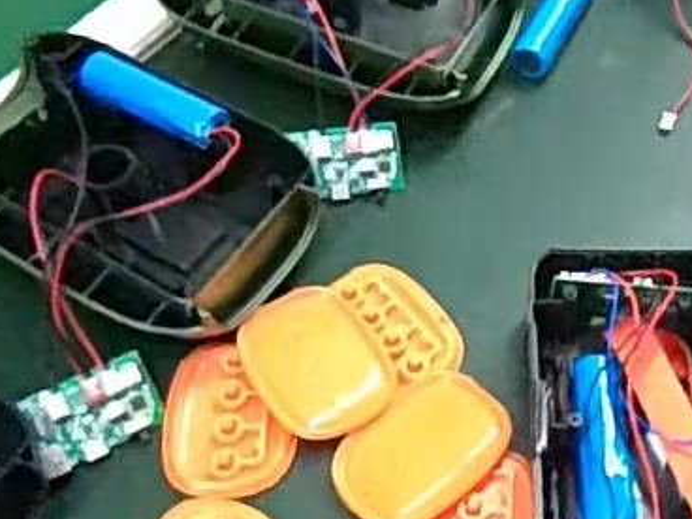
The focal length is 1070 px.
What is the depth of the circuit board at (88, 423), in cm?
38.5
